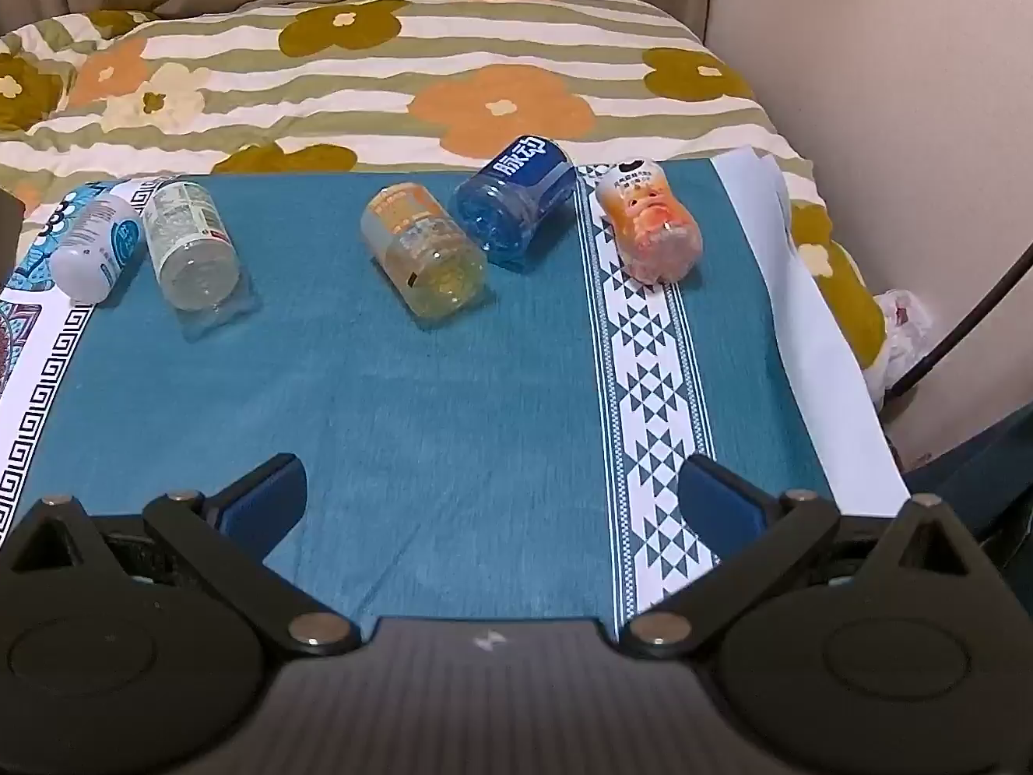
<question>Looking at the orange cup @ <652, 230>, how wide is it, in inches?</question>
<answer>around 2.2 inches</answer>
<question>How far is the blue cup @ <516, 202> away from the white label @ <182, 217>, in inches?</question>
<answer>around 9.5 inches</answer>
<question>How much is the distance from the white cup @ <92, 245> to the orange cup @ <652, 230>, in inches?</question>
<answer>around 16.6 inches</answer>
